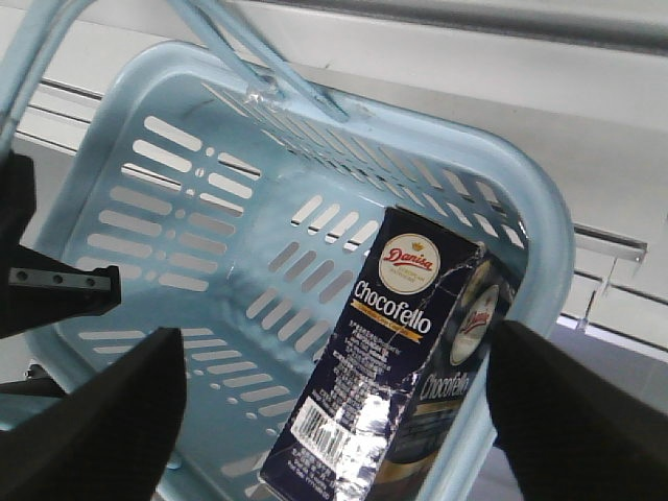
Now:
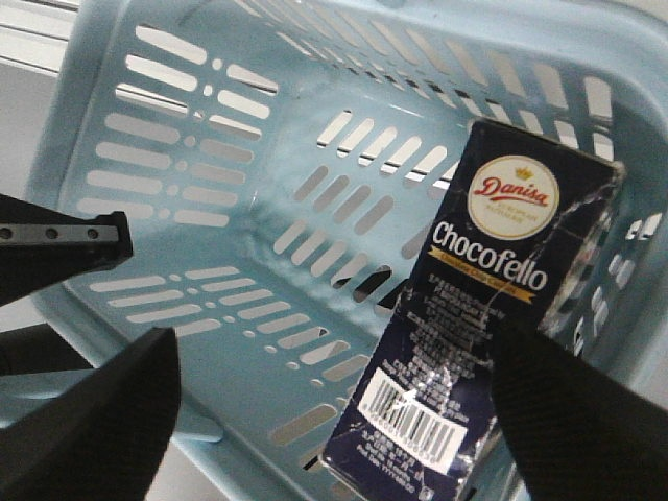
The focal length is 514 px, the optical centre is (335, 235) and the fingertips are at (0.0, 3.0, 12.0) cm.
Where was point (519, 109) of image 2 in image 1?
[445, 201]
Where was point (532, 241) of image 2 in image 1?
[420, 296]
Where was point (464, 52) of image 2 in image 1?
[395, 157]
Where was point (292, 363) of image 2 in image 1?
[251, 414]
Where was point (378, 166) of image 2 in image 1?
[341, 244]
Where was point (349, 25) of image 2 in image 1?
[313, 130]
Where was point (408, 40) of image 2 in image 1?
[356, 145]
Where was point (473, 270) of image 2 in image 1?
[379, 317]
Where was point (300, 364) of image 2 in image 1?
[258, 416]
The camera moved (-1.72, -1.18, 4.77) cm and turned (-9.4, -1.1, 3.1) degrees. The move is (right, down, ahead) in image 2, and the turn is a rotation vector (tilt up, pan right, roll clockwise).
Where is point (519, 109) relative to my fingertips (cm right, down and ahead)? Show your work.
In image 1: (445, 201)
Lens distortion: small
Corrected for the turn = (445, 201) rotated by (9.4, 1.1, -3.1) degrees = (454, 108)
Disparity in x = 454 - 519 = -65 px
Pixels from centre = 454 - 335 = 119 px
Depth = (focal length · move right - pixels from centre · move ahead) / disparity = (514 · (-1.72) - 119 · 4.77) / (-65) = (-884.08 - 567.63) / (-65) = -1451.71 / (-65) = 22.3 cm
Right of the camera = (x - centre x) · depth / focal length = (519 - 335) · 22.3 / 514 = 8.0 cm
Down from the camera = (y - centre y) · depth / focal length = (109 - 235) · 22.3 / 514 = -5.5 cm
Offset = (right, down, depth) - fingertips = (8.0, -5.5, 22.3) - (0.0, 3.0, 12.0) = (8.0, -8.5, 10.3) cm
Between the fingers? no
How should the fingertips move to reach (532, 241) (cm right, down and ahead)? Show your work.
In image 1: (420, 296)
Lens distortion: small
Corrected for the turn = (420, 296) rotated by (9.4, 1.1, -3.1) degrees = (431, 207)
Disparity in x = 431 - 532 = -101 px
Pixels from centre = 431 - 335 = 96 px
Depth = (focal length · move right - pixels from centre · move ahead) / disparity = (514 · (-1.72) - 96 · 4.77) / (-101) = (-884.08 - 457.92) / (-101) = -1342 / (-101) = 13.3 cm
Right of the camera = (x - centre x) · depth / focal length = (532 - 335) · 13.3 / 514 = 5.1 cm
Down from the camera = (y - centre y) · depth / focal length = (241 - 235) · 13.3 / 514 = 0.2 cm
Offset = (right, down, depth) - fingertips = (5.1, 0.2, 13.3) - (0.0, 3.0, 12.0) = (5.1, -2.8, 1.3) cm
Between the fingers? no
